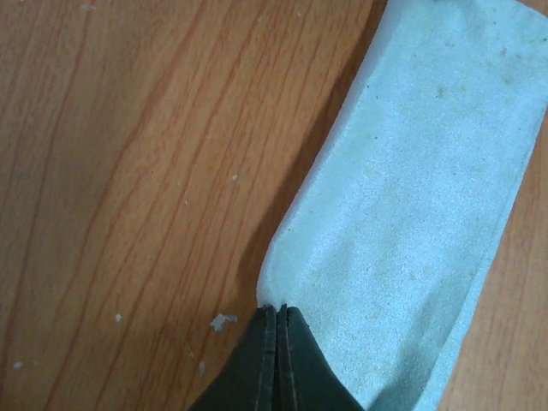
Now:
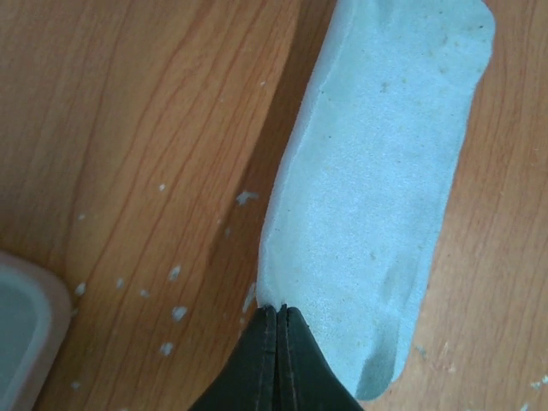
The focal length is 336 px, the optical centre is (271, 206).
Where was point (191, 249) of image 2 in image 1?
[158, 392]
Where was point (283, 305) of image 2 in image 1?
on the gripper
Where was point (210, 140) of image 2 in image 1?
[174, 254]
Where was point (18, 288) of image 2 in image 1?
out of view
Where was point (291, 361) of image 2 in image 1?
on the gripper
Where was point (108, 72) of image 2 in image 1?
[43, 177]
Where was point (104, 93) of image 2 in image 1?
[39, 204]
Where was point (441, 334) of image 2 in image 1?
out of view
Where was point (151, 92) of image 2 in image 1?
[99, 198]
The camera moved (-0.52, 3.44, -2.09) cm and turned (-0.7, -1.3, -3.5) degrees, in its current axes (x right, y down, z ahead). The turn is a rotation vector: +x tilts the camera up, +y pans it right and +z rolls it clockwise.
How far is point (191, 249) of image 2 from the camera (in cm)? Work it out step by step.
Match in image 1: (158, 392)
Lens distortion: small
Without the rotation = (158, 392) rotated by (0.7, 1.3, 3.5) degrees = (156, 378)
Parallax in y = 378 − 249 = 129 px
Pixels from centre = 378 − 206 = 172 px
Depth = (focal length × move down − pixels from centre × move ahead) / parallax = (336 × 3.44 − 172 × (-2.09)) / 129 = (1155.84 − (-359.48)) / 129 = 1515.32 / 129 = 11.7 cm
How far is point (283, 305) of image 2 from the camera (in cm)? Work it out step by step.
Match in image 1: it moves with the camera, so can't triangulate
Depth by eye ≈ 9.9 cm
